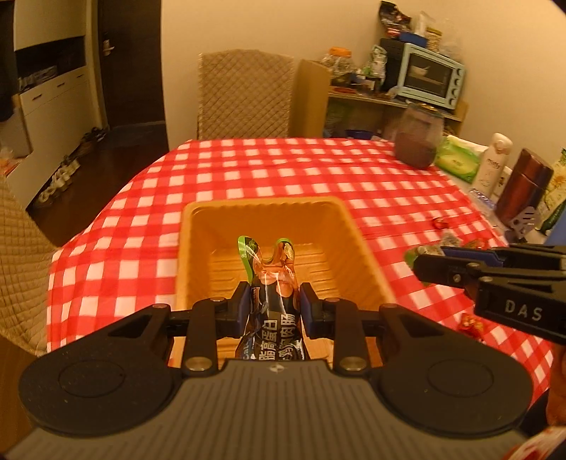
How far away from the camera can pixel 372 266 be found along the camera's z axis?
27.9 centimetres

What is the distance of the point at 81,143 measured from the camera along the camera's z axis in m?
2.116

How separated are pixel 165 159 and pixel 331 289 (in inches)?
18.36

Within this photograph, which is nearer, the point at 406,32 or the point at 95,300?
the point at 95,300

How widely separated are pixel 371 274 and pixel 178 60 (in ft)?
4.522

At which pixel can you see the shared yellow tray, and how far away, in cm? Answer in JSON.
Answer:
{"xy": [362, 245], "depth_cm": 30.3}

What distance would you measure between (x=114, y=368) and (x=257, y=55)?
1250 millimetres

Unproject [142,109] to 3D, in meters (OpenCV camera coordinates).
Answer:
(-1.553, -1.328, 2.606)

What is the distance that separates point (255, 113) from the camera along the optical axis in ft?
3.834

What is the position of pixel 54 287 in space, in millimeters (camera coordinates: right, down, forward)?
(-341, 98, 291)

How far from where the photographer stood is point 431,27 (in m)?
1.022

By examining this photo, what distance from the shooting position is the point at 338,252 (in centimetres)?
34.2

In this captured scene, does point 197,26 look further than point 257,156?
Yes

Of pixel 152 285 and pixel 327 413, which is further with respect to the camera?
pixel 152 285

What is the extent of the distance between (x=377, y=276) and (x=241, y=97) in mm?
1089

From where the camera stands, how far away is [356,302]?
0.289 m

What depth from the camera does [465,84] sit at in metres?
1.078

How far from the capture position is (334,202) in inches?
14.38
